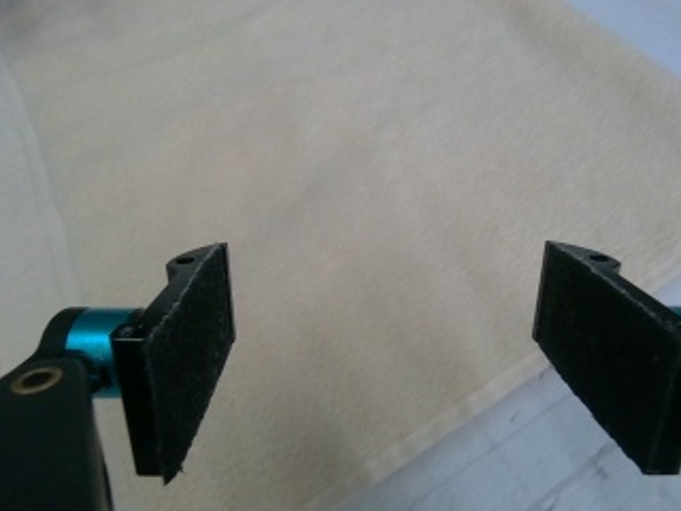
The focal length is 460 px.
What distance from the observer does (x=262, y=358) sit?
167 millimetres

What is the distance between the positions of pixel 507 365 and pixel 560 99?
150 mm

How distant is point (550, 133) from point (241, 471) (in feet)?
0.66

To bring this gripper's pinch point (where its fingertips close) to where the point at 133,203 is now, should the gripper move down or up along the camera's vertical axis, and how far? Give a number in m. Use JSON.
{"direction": "up", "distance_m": 0.030}

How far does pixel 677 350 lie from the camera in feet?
0.22

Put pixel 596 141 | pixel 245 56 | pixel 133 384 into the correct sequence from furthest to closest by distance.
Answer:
pixel 245 56
pixel 596 141
pixel 133 384

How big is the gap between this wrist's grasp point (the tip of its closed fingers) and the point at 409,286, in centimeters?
7.2

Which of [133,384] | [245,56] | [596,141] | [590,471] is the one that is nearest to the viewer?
[133,384]

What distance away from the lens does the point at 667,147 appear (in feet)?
0.72

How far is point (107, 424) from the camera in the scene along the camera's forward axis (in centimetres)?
15.3

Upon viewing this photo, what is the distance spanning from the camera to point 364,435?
0.500 feet

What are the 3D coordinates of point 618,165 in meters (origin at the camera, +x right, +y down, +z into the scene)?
(0.128, -0.042, 0.213)

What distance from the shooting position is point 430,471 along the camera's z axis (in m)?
0.15

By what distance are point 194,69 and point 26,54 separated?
0.351 ft

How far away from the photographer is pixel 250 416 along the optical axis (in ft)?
0.51

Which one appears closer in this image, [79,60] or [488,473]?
[488,473]

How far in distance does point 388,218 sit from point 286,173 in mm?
53

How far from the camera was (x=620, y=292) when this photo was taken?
0.260 feet

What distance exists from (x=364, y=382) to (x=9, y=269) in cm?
15.4

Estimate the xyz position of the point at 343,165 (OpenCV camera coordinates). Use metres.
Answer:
(0.001, -0.042, 0.217)

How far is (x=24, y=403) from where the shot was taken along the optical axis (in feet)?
0.19

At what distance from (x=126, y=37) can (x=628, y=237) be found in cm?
29.3

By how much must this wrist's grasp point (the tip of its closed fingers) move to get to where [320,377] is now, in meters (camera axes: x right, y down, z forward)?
(-0.015, 0.037, 0.051)

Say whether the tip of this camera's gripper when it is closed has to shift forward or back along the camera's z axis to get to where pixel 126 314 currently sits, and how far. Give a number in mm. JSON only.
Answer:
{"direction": "back", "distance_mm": 36}

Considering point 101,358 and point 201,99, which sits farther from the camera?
point 201,99

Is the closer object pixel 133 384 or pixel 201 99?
pixel 133 384

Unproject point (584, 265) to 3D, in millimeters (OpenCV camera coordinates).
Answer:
(46, 2, 88)
